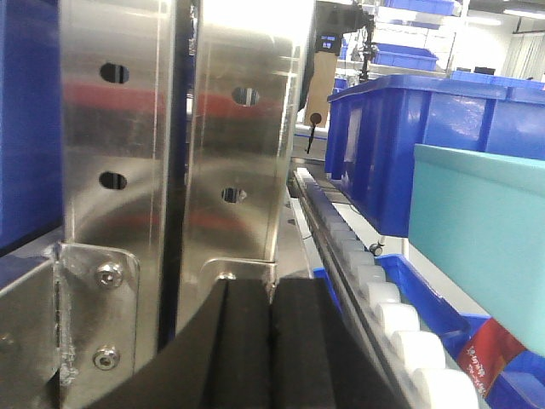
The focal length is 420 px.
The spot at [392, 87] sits 46.0 centimeters from the camera.
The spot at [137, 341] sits 23.2 centimeters from the camera.
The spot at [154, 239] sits 21.2 centimeters from the camera.
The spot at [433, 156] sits 40.4 centimeters from the camera.
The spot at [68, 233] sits 21.5 centimeters from the camera.
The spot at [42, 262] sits 20.8 centimeters from the camera.
